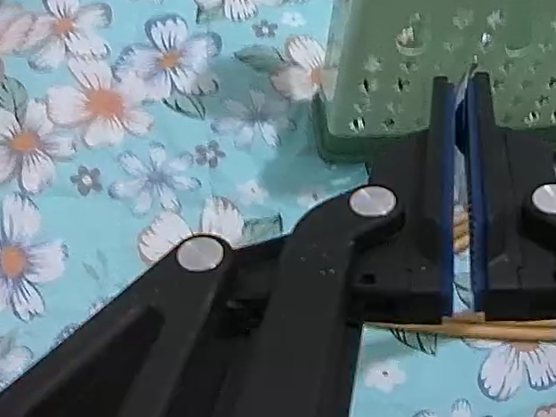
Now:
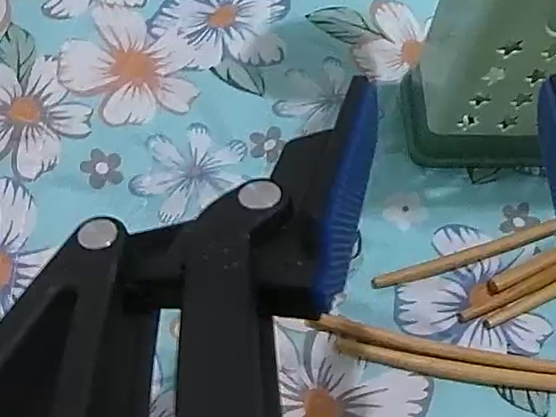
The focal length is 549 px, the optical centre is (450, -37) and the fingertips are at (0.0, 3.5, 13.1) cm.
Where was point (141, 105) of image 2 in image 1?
[112, 131]
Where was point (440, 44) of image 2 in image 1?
[331, 69]
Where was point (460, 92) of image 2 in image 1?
[345, 104]
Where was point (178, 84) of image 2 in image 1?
[139, 113]
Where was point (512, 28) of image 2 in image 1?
[372, 53]
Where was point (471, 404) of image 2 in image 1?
[372, 342]
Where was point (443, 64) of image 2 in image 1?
[332, 83]
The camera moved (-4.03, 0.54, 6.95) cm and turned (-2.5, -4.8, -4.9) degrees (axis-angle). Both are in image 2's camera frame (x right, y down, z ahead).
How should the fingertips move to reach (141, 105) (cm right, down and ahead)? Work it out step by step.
Match in image 1: (112, 131)
Lens distortion: too large to triangulate
Depth by eye ≈ 20.5 cm
Right of the camera ≈ -13.4 cm
Down from the camera ≈ 6.1 cm
Offset = (right, down, depth) − fingertips = (-13.4, 6.1, 20.5) − (0.0, 3.5, 13.1) = (-13.4, 2.6, 7.4) cm
Would closing now pinch that exact spot? no
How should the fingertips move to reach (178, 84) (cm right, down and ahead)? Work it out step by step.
Match in image 1: (139, 113)
Lens distortion: too large to triangulate
Depth by eye ≈ 22.1 cm
Right of the camera ≈ -12.2 cm
Down from the camera ≈ 5.4 cm
Offset = (right, down, depth) − fingertips = (-12.2, 5.4, 22.1) − (0.0, 3.5, 13.1) = (-12.2, 1.9, 9.0) cm
Would closing now pinch that exact spot? no
